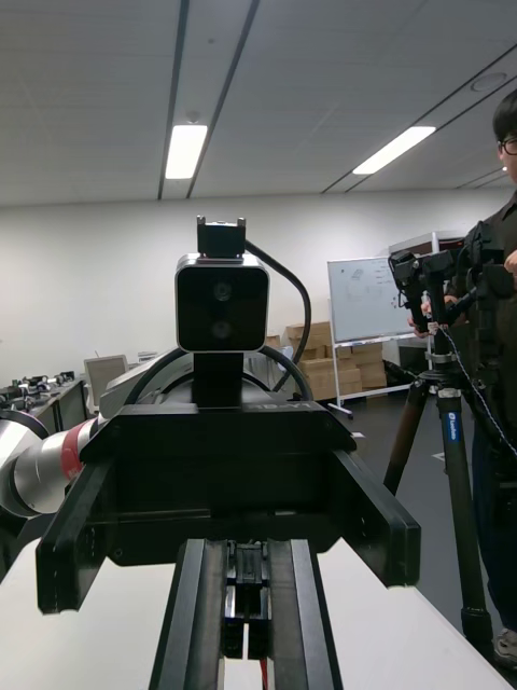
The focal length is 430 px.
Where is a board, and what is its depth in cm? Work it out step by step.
Position in the image: (360, 298)
Edges: (363, 259), (372, 337)
Span in the image = √((372 − 363)² + (337 − 259)²) = 79 px
Real span ≈ 89.1 cm
Distance = focal length × real span ÷ span in the image = 430 × 89.1 ÷ 79 = 485.0 cm
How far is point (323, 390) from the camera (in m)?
4.819
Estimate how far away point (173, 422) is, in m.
0.167
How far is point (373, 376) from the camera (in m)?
4.967
